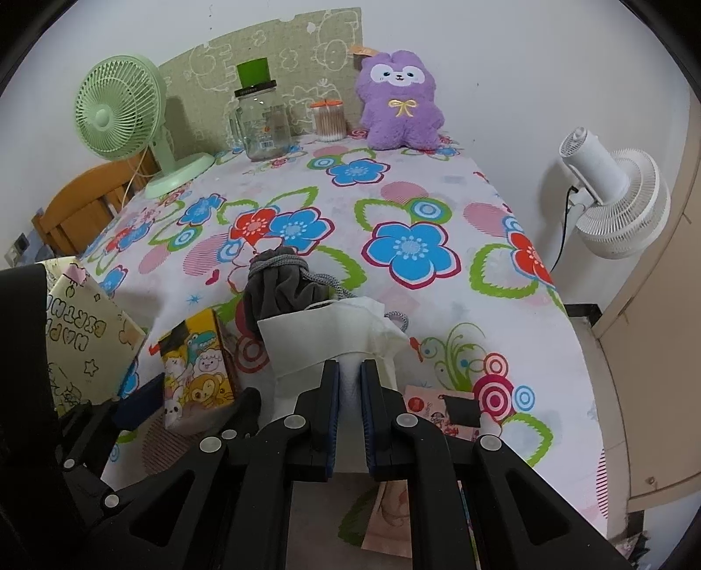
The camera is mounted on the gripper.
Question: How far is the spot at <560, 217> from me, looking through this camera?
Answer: 0.579 m.

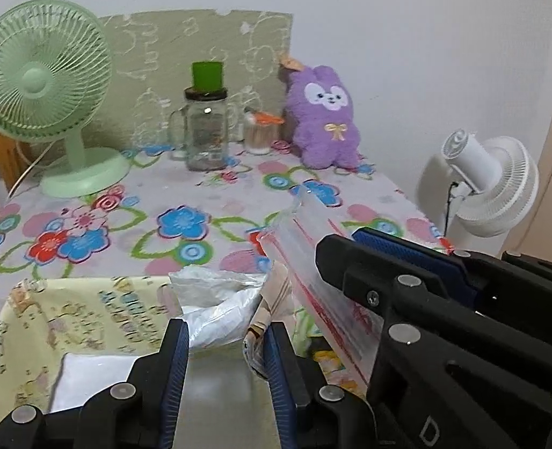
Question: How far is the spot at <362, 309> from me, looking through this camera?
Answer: 0.132 m.

